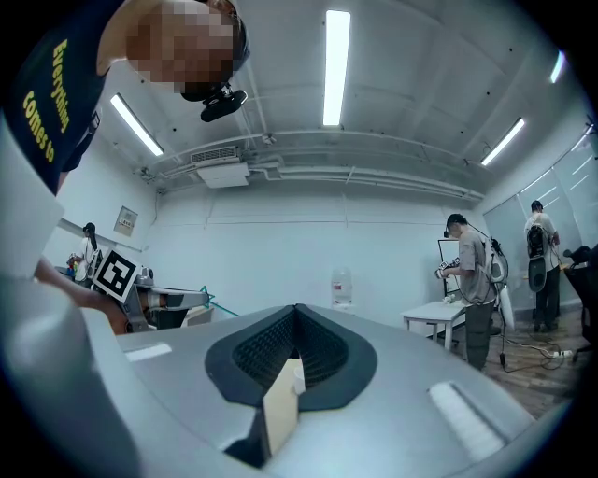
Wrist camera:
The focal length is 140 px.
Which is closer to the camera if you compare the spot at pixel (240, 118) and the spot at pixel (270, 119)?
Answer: spot at pixel (240, 118)
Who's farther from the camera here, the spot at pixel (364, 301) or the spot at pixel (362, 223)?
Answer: spot at pixel (362, 223)
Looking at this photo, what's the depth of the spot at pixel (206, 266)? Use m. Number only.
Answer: 2.1
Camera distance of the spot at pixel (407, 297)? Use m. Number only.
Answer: 1.9
